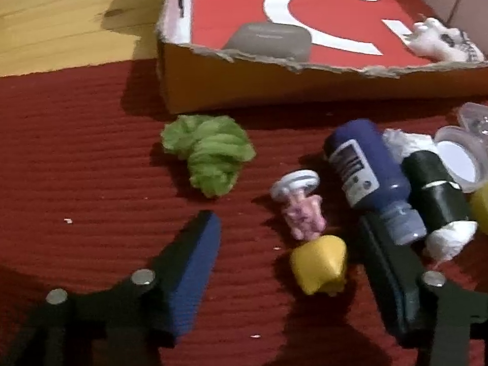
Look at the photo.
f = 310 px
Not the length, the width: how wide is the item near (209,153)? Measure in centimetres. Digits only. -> 3.7
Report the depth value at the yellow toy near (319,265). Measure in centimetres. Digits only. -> 10.2
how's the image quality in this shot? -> dim, soft and a bit grainy
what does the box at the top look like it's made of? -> It looks like corrugated cardboard with a torn edge.
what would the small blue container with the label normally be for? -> holding a liquid
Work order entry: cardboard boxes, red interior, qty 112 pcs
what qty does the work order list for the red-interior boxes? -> The work order lists 112 pcs.
